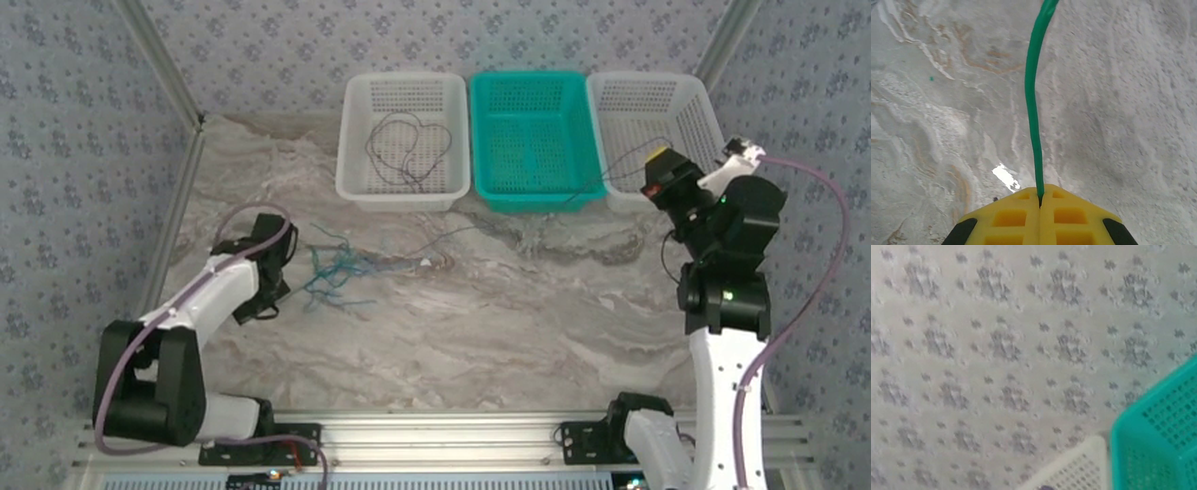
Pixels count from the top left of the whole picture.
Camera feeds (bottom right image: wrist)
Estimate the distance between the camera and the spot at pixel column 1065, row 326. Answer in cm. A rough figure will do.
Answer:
59cm
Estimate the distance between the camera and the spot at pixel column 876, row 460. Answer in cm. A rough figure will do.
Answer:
76cm
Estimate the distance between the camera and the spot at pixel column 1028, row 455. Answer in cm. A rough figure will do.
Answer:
72cm
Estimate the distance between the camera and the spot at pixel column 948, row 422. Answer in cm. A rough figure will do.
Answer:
70cm
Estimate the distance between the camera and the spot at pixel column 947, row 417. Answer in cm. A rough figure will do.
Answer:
70cm
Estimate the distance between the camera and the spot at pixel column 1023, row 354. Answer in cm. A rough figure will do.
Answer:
62cm
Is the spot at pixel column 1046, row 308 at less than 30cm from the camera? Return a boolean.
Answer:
False
